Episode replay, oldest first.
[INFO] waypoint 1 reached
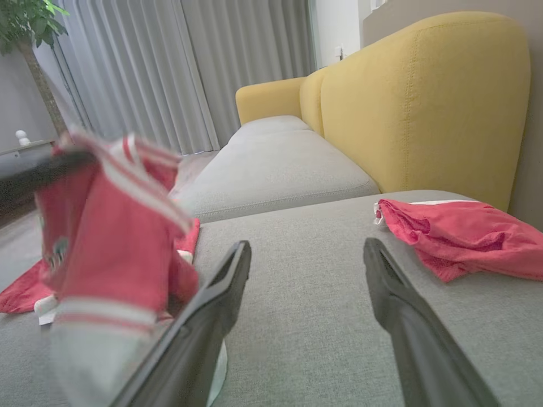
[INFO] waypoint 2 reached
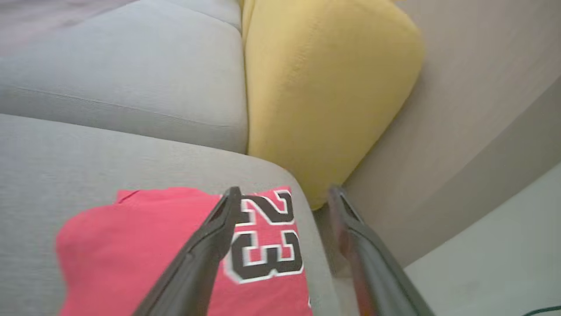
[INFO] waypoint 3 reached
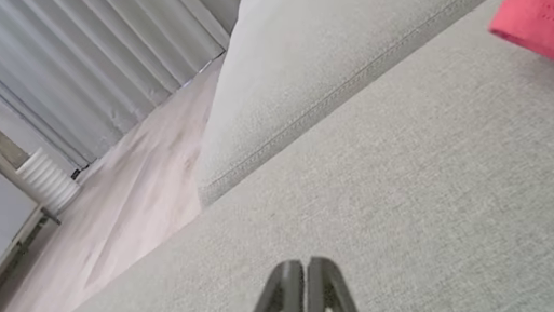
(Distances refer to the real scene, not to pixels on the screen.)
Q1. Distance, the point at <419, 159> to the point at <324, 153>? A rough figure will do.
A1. 104mm

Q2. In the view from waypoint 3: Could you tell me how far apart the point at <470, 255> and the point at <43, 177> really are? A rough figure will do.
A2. 3553mm

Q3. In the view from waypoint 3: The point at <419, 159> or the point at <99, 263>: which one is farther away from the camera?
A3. the point at <99, 263>

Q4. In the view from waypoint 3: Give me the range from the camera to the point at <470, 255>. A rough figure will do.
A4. 209mm

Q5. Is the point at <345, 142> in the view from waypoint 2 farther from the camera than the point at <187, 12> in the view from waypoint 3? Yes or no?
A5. no

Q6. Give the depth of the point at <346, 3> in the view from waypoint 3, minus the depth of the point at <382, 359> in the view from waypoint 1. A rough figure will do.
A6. 551mm

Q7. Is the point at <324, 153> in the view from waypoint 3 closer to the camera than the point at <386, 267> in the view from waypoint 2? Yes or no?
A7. no

